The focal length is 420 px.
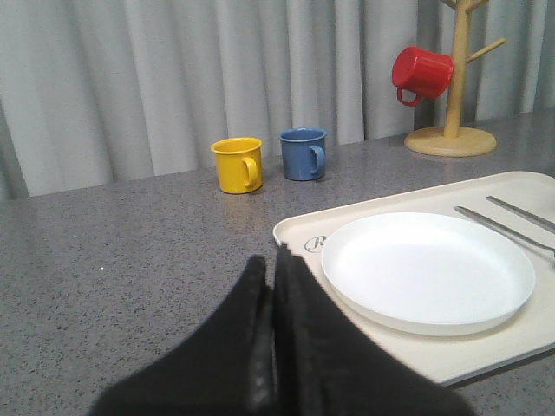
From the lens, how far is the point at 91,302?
1.351 feet

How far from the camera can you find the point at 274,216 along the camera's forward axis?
1.821ft

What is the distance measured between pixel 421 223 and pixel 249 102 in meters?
0.395

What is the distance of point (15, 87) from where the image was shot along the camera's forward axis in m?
0.638

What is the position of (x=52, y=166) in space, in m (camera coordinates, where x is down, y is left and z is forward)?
(-0.035, 0.365, 0.692)

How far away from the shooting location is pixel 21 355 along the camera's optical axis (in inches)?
13.88

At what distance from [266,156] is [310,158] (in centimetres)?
16.7

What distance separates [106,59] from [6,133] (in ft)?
0.638

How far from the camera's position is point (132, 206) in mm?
626

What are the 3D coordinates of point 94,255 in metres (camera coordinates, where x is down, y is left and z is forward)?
(0.078, 0.214, 0.499)

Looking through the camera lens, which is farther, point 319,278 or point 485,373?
point 319,278

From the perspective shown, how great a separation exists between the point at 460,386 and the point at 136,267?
13.10 inches

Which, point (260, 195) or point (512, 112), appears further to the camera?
point (512, 112)

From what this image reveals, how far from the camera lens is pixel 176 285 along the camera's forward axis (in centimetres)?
42.6

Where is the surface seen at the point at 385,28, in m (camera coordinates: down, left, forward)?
(-0.292, -0.194, 0.777)

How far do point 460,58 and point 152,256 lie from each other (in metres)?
0.574

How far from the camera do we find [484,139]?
0.748m

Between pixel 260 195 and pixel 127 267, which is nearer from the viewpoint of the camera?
pixel 127 267

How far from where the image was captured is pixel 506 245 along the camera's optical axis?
1.330 ft

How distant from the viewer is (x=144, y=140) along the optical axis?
73.2 centimetres

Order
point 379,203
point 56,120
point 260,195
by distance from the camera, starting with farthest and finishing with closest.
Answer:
point 56,120 → point 260,195 → point 379,203

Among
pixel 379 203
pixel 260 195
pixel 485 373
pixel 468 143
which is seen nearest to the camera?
pixel 485 373

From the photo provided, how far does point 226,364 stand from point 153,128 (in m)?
0.691
